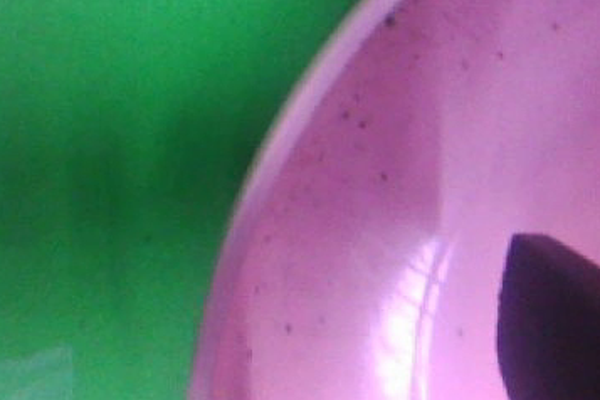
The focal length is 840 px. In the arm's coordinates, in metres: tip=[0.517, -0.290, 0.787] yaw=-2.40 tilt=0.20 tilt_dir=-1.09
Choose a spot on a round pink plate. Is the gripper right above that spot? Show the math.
Round pink plate: pixel (510, 105)
Going straight down, the gripper lands at: (199, 251)
Error right in the image ~ 0.051 m
Error up in the image ~ 0.026 m
Image right, in the arm's axes = (cos(yaw), sin(yaw)) = (cos(-2.40), sin(-2.40)) = (-0.737, -0.675)
Image up, in the arm's axes = (-sin(yaw), cos(yaw)) = (0.675, -0.737)
Move = error right * image right + error up * image up = 0.051 * (-0.737, -0.675) + 0.026 * (0.675, -0.737) = (-0.020, -0.054) m
Target = tip + move = (0.517, -0.290) + (-0.020, -0.054) = (0.497, -0.344) m
Distance to move = sqrt((-0.020)**2 + (-0.054)**2) = 0.058 m
Lined up (within 0.02 m)? 0.058 >= 0.02, so no
